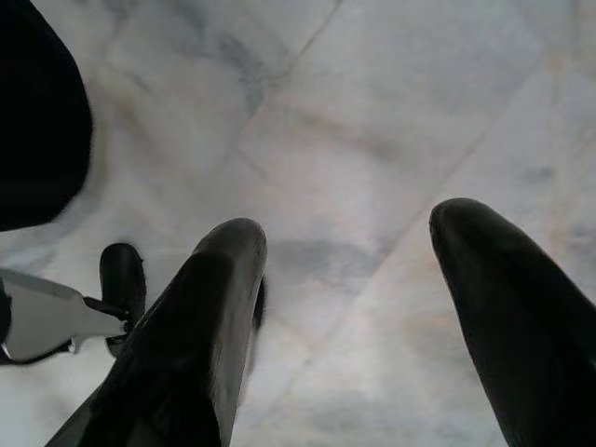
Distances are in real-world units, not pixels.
[request] How far off is point column 524, row 250 from point column 98, row 332?
[reply] Approx. 22.9 in.
[request] Tell me how far into the scene point column 524, row 250 sits, measured from the camera.
[reply] Approx. 2.8 in.
[request] I need the actual distance from point column 371, row 114 to point column 434, row 191, not the on-screen one.
[reply] Approx. 6.4 in.
[request] How long would a straight line from point column 32, row 327 to point column 319, row 325 be?
[reply] Approx. 16.1 in.
[request] Estimate the camera's range to point column 45, row 250.
[reply] Approx. 26.9 in.
[request] How far off is point column 371, row 114 from whoever took this picture?
[reply] Approx. 24.0 in.
